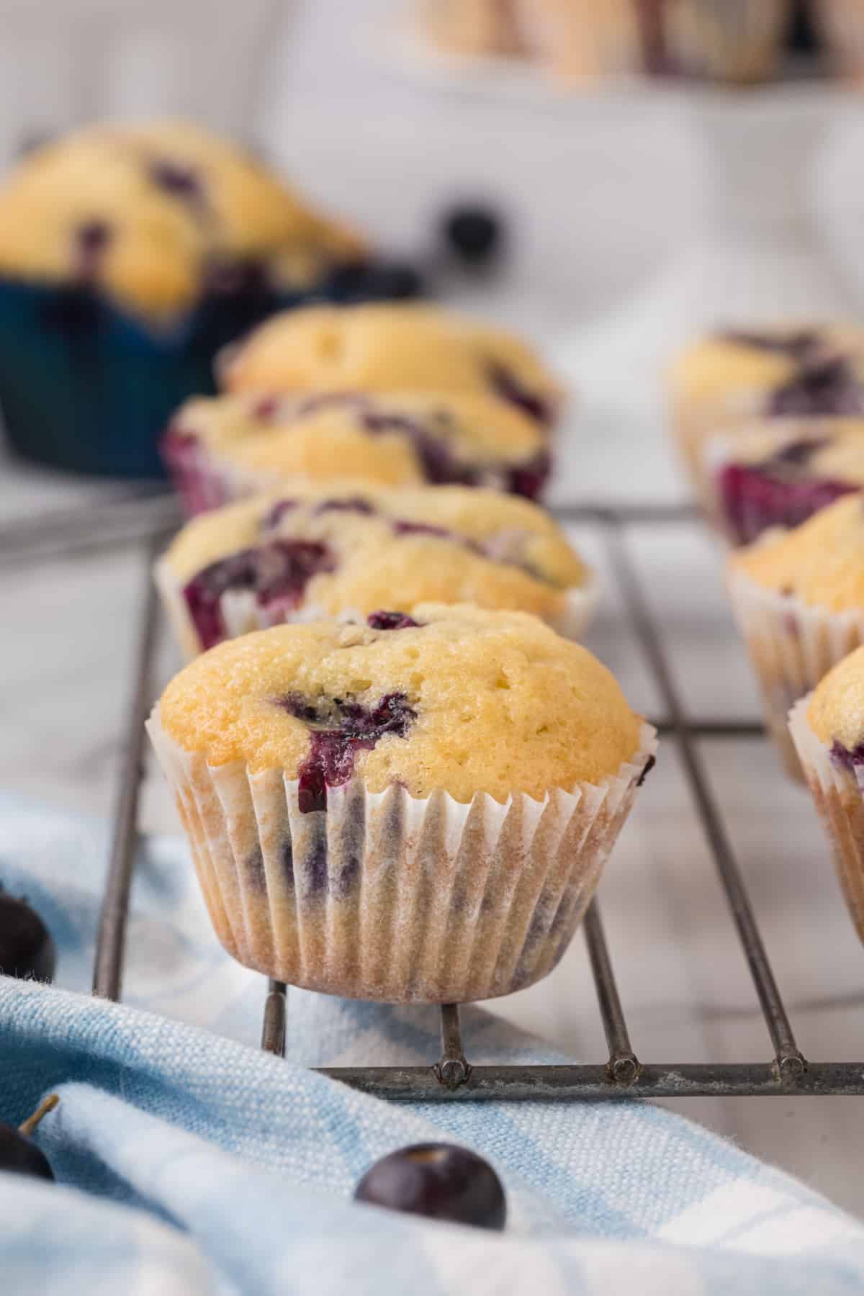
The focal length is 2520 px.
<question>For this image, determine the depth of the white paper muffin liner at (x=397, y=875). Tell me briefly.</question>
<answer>35.8 centimetres from the camera.</answer>
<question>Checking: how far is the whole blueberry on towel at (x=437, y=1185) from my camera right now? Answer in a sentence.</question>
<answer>The depth is 30.3 centimetres.</answer>
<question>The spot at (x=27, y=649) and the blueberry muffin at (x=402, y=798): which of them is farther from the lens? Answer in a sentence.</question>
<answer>The spot at (x=27, y=649) lies farther out.</answer>
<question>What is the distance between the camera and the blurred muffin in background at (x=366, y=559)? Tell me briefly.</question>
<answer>Looks like 42.6 centimetres.</answer>
